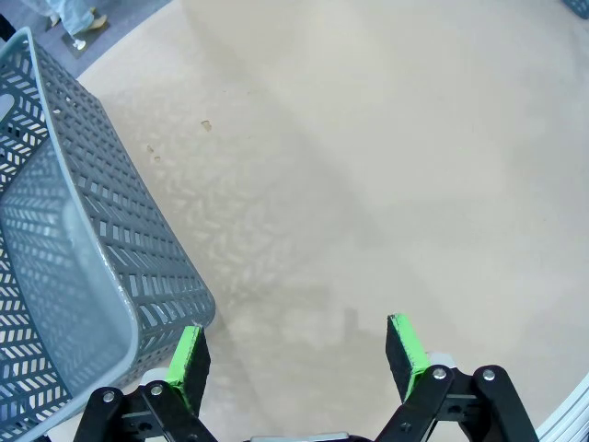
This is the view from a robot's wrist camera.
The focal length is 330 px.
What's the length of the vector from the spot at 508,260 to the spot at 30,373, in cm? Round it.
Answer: Around 45cm
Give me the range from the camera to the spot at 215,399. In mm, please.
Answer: Around 244mm
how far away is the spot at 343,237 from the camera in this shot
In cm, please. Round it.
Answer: Around 25cm
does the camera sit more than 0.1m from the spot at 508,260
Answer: Yes
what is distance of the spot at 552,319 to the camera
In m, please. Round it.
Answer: Around 0.21m
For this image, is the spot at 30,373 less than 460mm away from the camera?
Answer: Yes
